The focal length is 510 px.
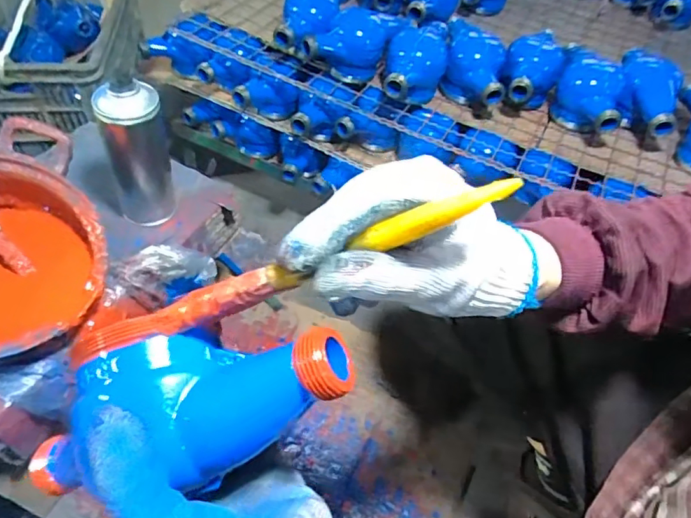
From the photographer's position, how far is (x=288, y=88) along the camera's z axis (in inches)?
30.39

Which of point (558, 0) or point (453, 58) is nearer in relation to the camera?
point (453, 58)

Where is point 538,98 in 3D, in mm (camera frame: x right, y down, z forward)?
(295, -247, 793)

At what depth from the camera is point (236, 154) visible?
90.9cm

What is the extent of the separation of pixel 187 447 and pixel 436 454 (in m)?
0.547

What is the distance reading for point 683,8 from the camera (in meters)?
0.985

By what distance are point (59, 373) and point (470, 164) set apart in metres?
0.564

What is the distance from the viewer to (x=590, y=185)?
68.2 centimetres

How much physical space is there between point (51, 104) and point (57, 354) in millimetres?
560

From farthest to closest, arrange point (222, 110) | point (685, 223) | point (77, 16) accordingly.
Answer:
point (77, 16)
point (222, 110)
point (685, 223)

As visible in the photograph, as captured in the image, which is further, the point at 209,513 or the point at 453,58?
the point at 453,58

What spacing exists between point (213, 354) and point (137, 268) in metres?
0.326

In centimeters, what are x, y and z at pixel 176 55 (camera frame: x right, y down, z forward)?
(-27.8, -33.4, 82.8)

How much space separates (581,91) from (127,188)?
24.51 inches

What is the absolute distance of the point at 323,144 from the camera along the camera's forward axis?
80.9 cm

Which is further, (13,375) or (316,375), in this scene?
(13,375)

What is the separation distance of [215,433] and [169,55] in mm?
764

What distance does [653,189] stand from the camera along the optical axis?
70.3 cm

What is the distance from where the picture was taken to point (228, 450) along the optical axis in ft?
0.777

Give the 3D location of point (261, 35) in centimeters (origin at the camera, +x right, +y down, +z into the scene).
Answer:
(-13.9, -36.7, 83.3)

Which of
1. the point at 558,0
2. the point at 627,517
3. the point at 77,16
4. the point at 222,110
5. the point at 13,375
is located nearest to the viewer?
the point at 627,517

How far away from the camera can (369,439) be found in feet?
2.378

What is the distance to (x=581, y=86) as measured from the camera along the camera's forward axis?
72.8cm
